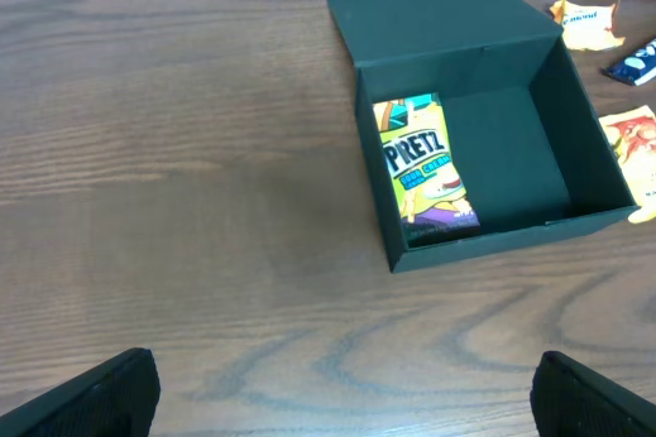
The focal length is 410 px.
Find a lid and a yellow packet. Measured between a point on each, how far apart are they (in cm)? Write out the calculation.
Lid: pixel (393, 29), depth ~ 40.9 cm
Yellow packet: pixel (632, 126), depth ~ 41.5 cm
Gap in the image plane ~ 26.3 cm
Depth gap = 41.5 - 40.9 = 0.6 cm
Straight-line distance = sqrt(gap in the image plane**2 + depth gap**2) = sqrt(26.3**2 + 0.6**2) = 26.3 cm
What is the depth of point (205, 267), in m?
0.399
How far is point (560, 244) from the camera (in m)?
0.402
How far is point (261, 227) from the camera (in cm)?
41.0
